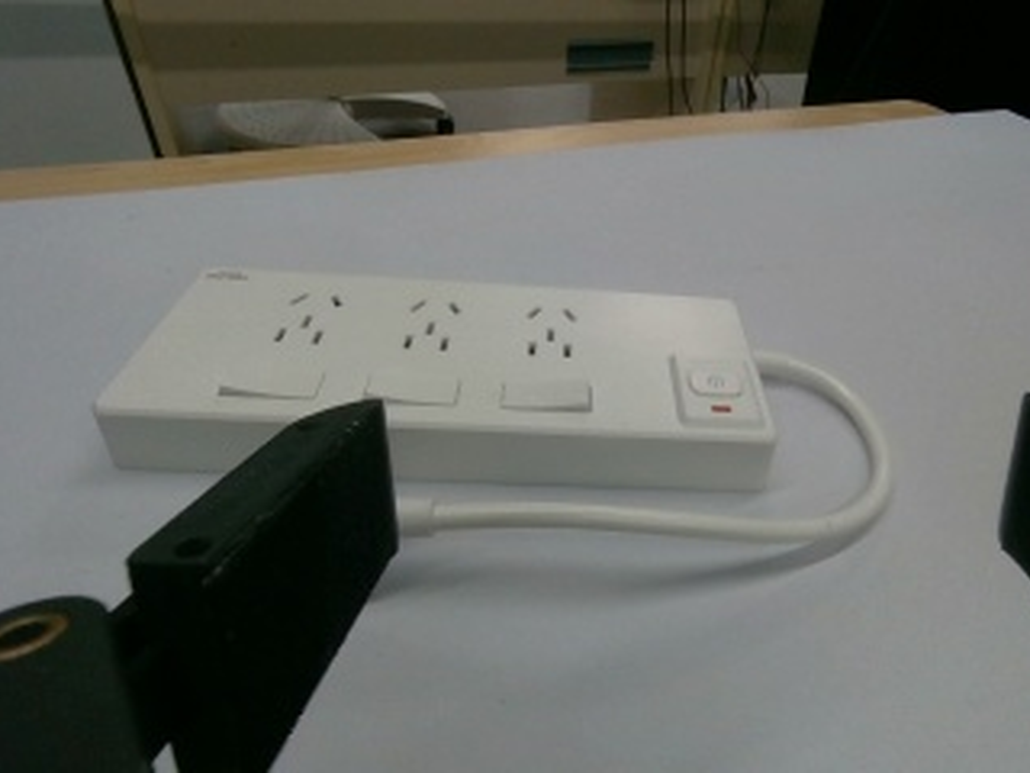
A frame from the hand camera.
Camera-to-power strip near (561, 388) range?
23.5 centimetres
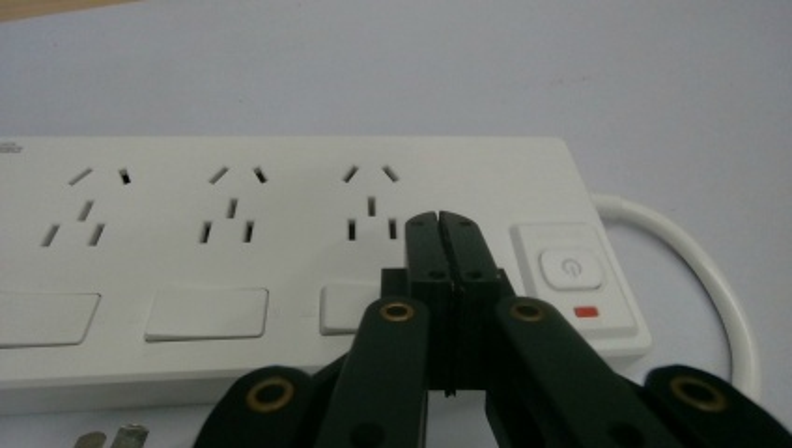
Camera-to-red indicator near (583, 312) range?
11.2 centimetres
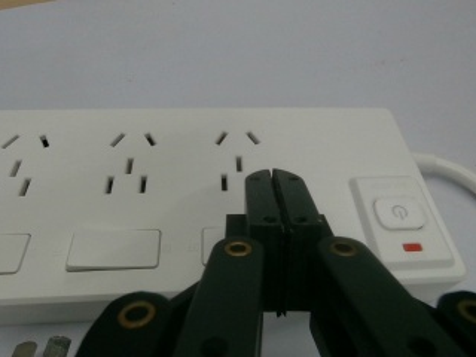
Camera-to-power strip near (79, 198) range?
11.9 centimetres
